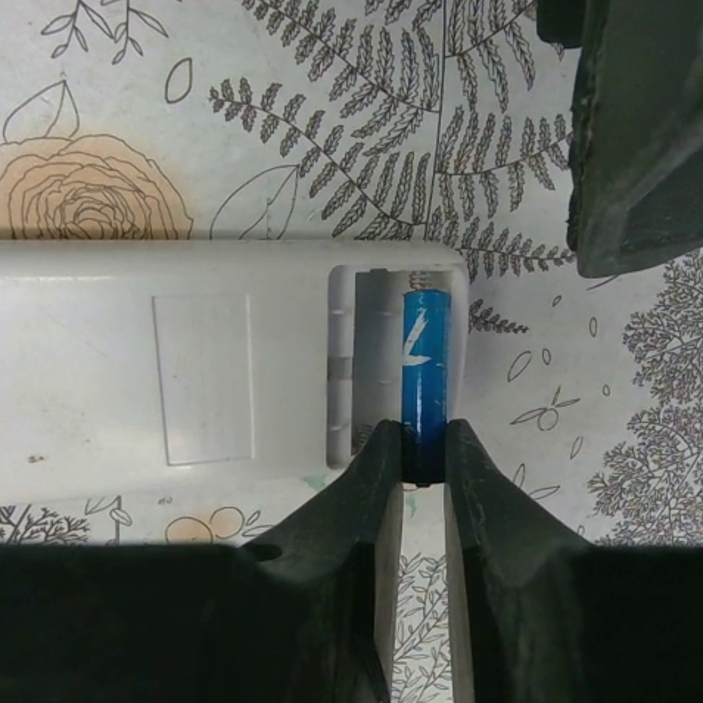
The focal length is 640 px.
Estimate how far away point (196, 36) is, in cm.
12.4
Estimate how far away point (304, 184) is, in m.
0.140
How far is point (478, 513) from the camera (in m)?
0.088
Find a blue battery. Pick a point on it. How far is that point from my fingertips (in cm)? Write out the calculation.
Where the fingertips would meet: pixel (422, 435), depth ≈ 14.9 cm
Blue battery: pixel (426, 304), depth ≈ 13.9 cm
Forward = object depth - fingertip depth = 13.9 - 14.9 = -1.0 cm
Right of the fingertips ≈ 0.1 cm
Down from the fingertips ≈ -3.0 cm
Distance = sqrt(forward^2 + right^2 + down^2) = sqrt((-1.0)^2 + 0.1^2 + (-3.0)^2) = 3.2 cm
